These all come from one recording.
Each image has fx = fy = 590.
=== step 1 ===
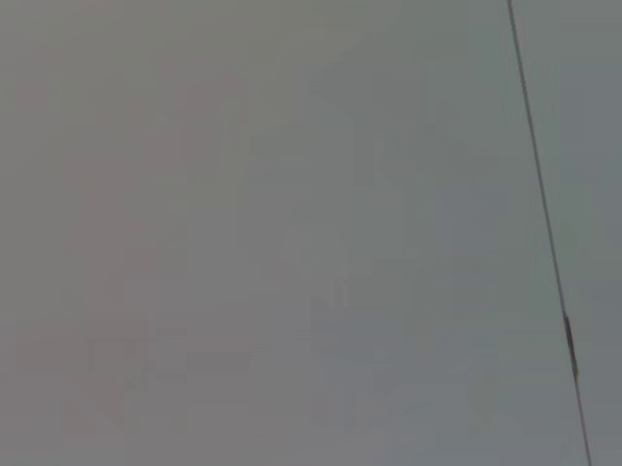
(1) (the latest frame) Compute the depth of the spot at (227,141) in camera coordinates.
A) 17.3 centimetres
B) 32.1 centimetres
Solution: B)
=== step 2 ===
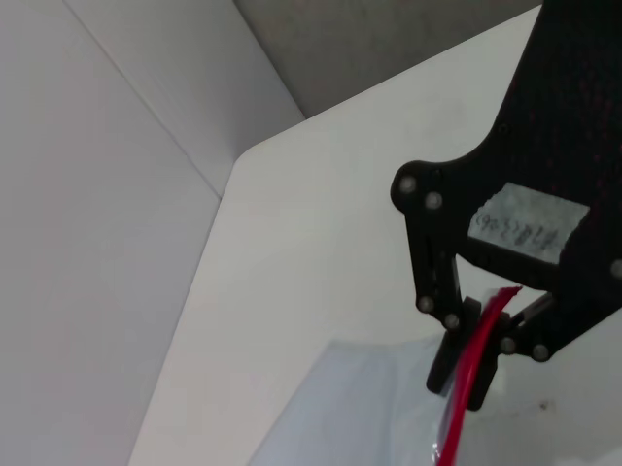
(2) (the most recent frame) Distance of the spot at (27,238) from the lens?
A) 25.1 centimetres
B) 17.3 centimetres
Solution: A)
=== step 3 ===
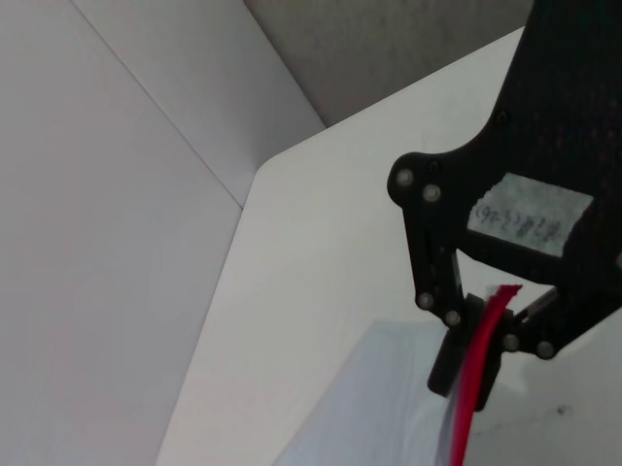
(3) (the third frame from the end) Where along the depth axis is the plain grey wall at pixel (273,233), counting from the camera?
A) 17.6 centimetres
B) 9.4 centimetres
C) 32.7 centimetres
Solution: C)
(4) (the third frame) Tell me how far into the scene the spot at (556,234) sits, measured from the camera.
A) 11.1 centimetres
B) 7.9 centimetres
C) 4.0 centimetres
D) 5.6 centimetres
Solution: B)
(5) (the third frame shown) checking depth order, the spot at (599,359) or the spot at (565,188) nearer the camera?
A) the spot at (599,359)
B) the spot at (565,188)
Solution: B)
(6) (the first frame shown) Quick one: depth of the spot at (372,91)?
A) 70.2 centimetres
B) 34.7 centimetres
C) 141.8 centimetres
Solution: B)
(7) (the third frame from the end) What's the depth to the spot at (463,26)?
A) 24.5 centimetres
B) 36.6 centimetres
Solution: B)
